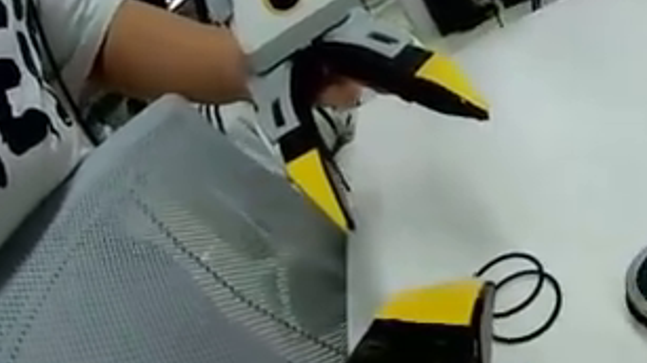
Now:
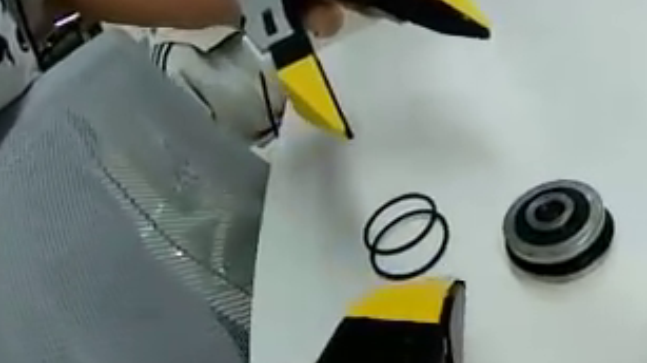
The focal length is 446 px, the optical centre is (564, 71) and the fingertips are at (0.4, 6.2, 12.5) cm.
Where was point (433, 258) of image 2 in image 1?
[549, 318]
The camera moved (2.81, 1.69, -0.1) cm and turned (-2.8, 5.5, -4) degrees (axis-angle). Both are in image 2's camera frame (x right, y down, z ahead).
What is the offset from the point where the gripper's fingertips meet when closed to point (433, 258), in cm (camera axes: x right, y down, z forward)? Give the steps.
Match in image 1: (549, 318)
Lens distortion: too large to triangulate
Estimated depth ≈ 18.6 cm
Right of the camera ≈ -6.1 cm
Down from the camera ≈ 8.6 cm
From the fingertips = (right, down, depth) - fingertips = (-6.1, 8.6, 18.6) - (0.4, 6.2, 12.5) = (-6.5, 2.4, 6.1) cm
Would closing now pinch that exact spot? no
